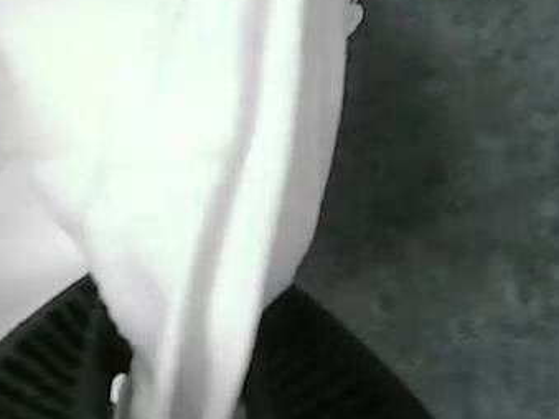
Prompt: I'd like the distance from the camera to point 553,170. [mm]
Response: 202 millimetres

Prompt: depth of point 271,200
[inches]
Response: 4.6 inches

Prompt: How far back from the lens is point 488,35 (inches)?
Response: 7.9 inches

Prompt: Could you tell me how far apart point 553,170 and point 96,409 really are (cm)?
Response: 14.5 centimetres

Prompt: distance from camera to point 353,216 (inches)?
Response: 8.0 inches

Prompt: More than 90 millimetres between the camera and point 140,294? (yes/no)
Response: Yes

